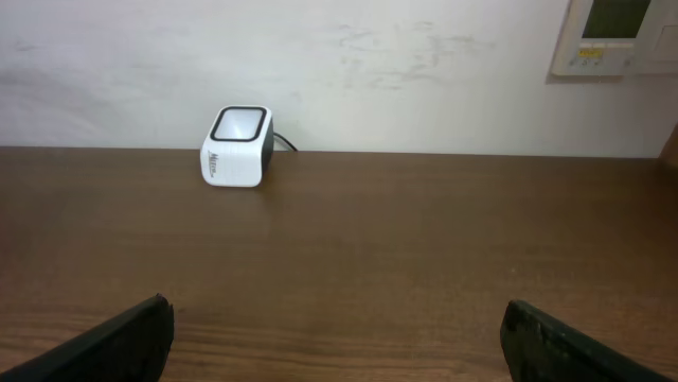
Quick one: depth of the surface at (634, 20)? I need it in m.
Close to 0.525 m.
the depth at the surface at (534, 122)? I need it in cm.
Roughly 60.9 cm.
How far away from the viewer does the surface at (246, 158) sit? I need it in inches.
I'd estimate 19.2 in.
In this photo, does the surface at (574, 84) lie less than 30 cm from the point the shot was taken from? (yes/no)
No.
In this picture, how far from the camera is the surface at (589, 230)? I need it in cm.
42.2 cm.
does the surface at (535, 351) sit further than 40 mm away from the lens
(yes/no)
Yes.
